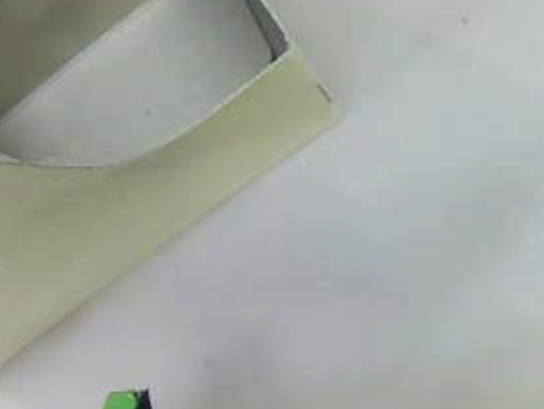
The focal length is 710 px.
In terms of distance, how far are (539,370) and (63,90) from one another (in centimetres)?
20.9

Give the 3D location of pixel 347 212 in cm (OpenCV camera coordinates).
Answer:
(2.6, 0.3, 24.6)

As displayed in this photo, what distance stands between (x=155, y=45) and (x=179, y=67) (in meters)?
0.014

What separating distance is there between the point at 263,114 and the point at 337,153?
5.6 centimetres

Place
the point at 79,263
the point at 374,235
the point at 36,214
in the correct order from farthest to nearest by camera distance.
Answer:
the point at 374,235, the point at 79,263, the point at 36,214

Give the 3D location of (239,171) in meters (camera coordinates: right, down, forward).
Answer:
(-0.011, -0.011, 0.233)

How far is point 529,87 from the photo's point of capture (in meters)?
0.234

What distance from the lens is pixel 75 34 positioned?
25.8 cm

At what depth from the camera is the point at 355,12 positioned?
251 mm

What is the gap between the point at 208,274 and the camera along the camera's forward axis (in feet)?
0.841

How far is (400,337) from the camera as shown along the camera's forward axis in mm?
238

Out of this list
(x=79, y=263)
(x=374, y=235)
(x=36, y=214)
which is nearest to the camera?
(x=36, y=214)

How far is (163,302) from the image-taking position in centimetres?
26.0

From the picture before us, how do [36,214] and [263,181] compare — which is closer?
[36,214]

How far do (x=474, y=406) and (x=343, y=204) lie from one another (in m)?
0.084

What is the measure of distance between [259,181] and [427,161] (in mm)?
60

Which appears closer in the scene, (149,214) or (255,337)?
(149,214)

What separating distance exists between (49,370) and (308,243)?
0.116 m

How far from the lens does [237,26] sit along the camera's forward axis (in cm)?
26.1

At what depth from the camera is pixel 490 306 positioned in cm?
23.2

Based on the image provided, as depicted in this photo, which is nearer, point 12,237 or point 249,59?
point 12,237

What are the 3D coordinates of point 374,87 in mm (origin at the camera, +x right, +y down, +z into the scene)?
(36, -42, 248)

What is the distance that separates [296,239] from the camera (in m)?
0.250
